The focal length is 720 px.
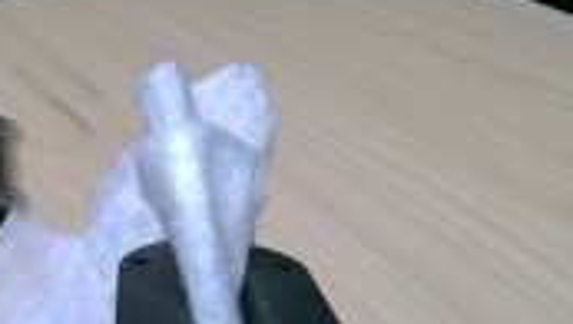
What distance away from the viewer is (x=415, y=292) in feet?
0.977

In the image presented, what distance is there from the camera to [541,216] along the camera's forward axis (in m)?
0.347

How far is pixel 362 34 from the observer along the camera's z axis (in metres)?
0.495

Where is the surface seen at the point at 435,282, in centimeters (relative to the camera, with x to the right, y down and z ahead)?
(5.8, 4.9, 30.3)

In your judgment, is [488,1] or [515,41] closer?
[515,41]

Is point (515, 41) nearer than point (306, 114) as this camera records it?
No

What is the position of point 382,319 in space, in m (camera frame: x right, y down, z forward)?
(0.035, 0.060, 0.283)

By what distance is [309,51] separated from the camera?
473 mm

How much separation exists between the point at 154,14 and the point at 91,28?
0.046m

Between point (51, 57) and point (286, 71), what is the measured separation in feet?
0.479

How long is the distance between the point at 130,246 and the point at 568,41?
17.42 inches

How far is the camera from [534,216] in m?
0.347

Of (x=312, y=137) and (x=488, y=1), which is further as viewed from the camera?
(x=488, y=1)

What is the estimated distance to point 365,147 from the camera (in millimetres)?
383

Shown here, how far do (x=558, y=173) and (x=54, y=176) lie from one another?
0.792 feet

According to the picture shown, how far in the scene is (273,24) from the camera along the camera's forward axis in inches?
19.74

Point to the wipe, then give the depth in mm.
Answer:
[200, 147], 117 mm

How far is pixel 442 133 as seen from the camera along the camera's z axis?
400mm
